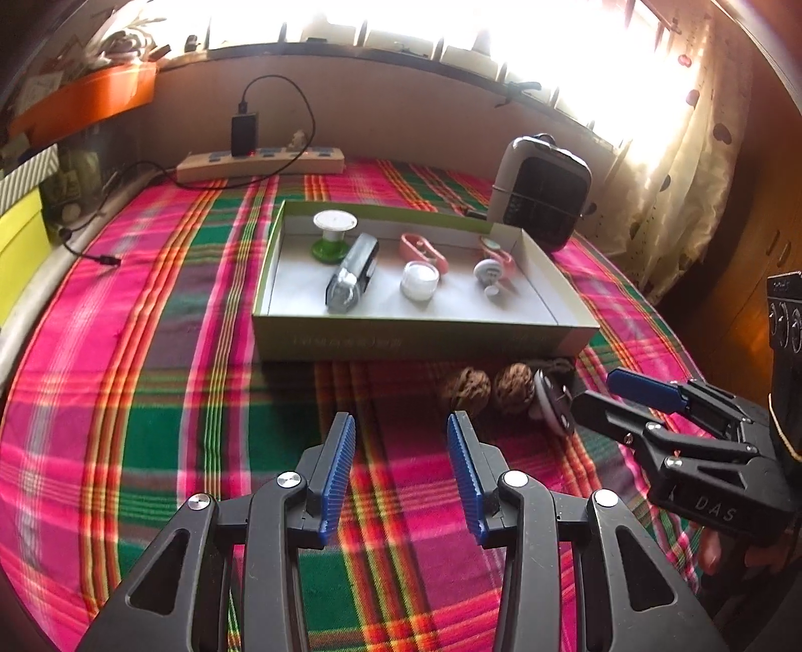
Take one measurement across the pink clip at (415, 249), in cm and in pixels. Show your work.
Physical size ≈ 4.3 cm
Edge pixels: (399, 242), (447, 262)
Size in the image = √((447 - 399)² + (262 - 242)²) = 52 px
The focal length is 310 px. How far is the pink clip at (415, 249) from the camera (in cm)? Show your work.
Depth = focal length · physical size / size in the image = 310 · 4.3 / 52 = 25.6 cm
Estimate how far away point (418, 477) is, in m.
0.14
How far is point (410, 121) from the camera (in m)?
0.46
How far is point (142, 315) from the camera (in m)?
0.16
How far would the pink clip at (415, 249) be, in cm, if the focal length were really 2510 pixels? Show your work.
Depth = focal length · physical size / size in the image = 2510 · 4.3 / 52 = 207.6 cm
